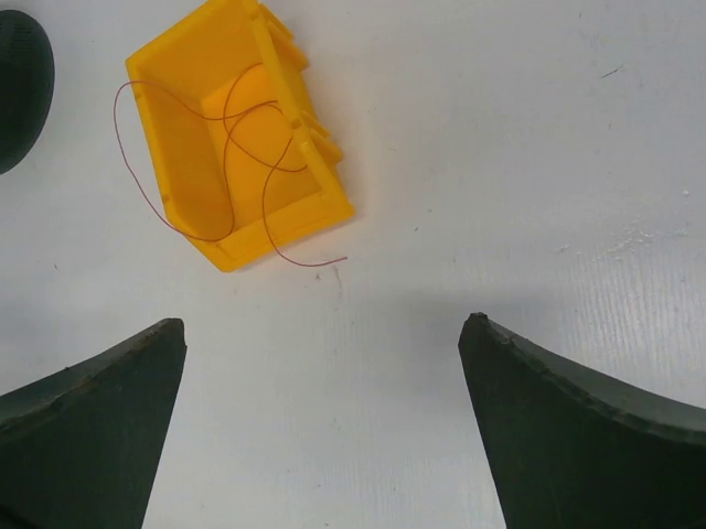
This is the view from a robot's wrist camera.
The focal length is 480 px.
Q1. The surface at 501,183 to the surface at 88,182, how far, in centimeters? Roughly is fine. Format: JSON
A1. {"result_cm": 40}

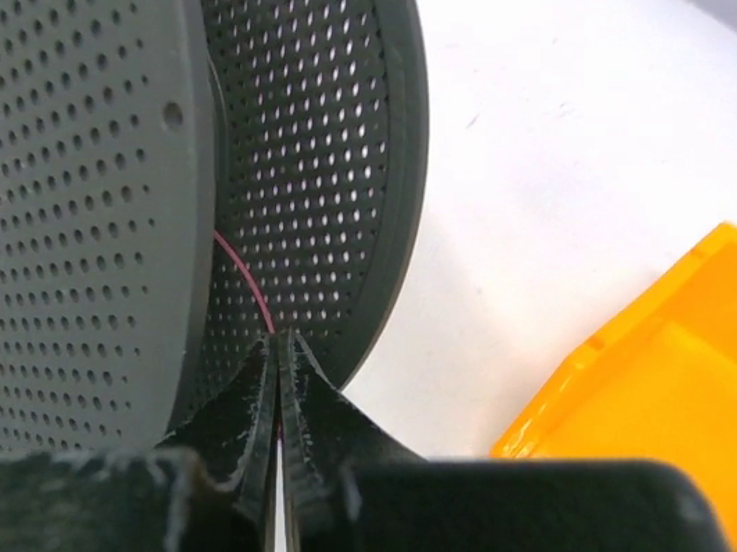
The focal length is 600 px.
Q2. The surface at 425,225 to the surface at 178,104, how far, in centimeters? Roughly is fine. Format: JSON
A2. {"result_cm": 36}

